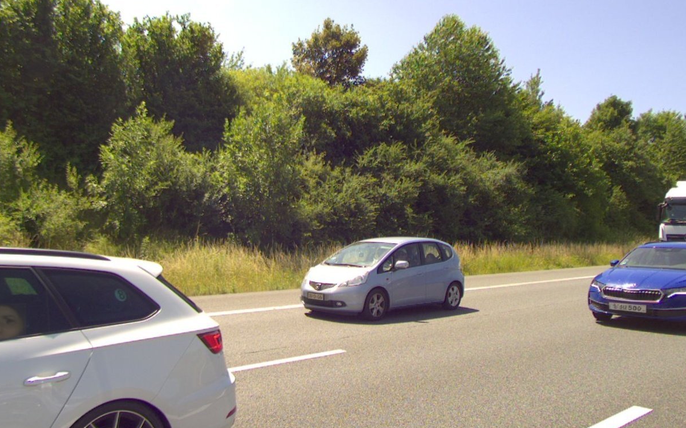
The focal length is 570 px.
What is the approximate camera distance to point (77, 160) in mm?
20899

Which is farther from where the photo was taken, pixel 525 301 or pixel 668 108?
pixel 668 108

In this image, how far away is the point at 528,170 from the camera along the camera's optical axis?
33152 millimetres

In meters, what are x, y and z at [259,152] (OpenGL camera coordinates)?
(-3.54, 2.52, -23.98)

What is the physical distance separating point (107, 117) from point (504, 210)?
20087 millimetres

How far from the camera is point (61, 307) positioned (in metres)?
2.86

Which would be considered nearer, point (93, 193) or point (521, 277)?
point (93, 193)

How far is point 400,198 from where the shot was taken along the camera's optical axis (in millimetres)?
25811

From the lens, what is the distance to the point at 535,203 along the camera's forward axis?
3678 centimetres

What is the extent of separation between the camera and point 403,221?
25.7 metres

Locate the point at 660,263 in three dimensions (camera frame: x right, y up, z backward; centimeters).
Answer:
(573, -88, -1101)

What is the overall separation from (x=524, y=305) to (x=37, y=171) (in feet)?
55.8

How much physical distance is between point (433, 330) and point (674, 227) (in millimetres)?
21326

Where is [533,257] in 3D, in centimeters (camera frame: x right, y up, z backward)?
(901, -203, -2815)

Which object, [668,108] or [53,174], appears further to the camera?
[668,108]

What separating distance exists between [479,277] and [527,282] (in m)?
1.94

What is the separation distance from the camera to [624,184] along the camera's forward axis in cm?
5184

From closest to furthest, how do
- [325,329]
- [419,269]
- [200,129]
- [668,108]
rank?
[325,329]
[419,269]
[200,129]
[668,108]

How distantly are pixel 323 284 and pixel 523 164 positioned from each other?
2827 cm

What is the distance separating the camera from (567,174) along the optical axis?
38.4 meters

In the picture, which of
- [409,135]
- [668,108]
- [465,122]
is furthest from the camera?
[668,108]

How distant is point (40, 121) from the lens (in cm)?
2164

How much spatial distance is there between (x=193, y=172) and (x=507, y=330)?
1432 centimetres
